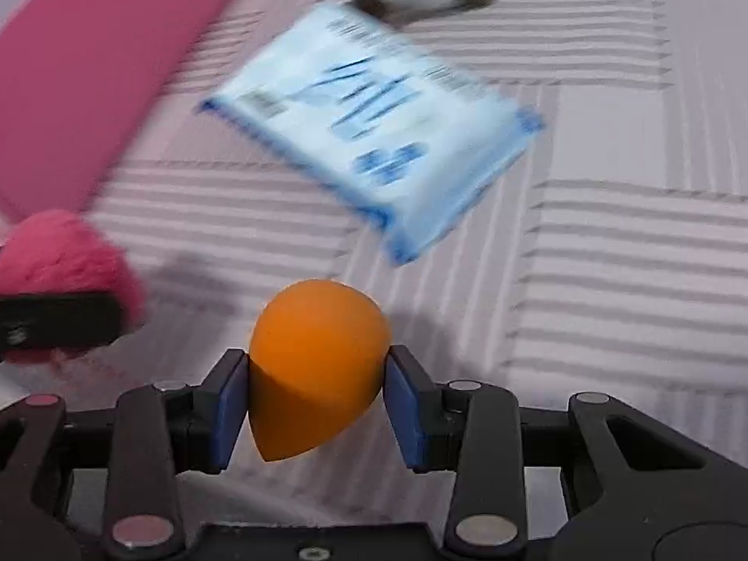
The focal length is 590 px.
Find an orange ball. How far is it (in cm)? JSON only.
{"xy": [320, 340], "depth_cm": 13.8}
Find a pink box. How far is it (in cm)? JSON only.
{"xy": [12, 100], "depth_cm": 26.9}
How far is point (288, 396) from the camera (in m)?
0.137
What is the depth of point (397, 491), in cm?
16.7
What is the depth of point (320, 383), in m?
0.136
